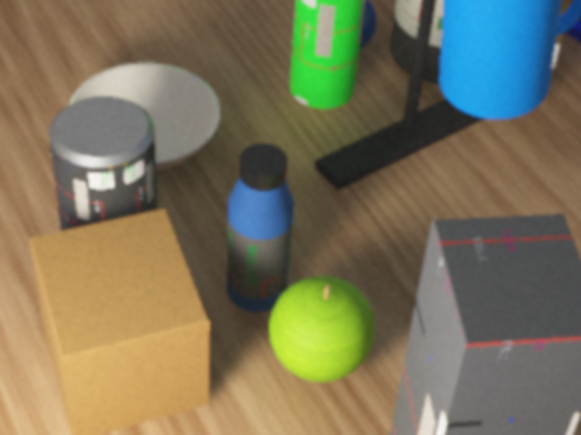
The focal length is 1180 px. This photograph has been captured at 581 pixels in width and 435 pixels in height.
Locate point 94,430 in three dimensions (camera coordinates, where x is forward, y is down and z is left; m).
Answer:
(0.731, 0.129, 0.118)

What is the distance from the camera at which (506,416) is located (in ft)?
1.927

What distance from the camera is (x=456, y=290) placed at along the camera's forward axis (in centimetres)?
56.1

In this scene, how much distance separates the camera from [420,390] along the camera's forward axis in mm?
641

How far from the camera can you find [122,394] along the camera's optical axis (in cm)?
71.4

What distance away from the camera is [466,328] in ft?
1.792

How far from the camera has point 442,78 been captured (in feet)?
2.483

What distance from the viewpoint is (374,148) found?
2.973 ft

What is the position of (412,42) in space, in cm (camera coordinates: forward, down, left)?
(96.4, -14.5, -10.1)

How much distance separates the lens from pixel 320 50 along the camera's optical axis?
90.2cm

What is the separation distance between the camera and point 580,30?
102.2cm
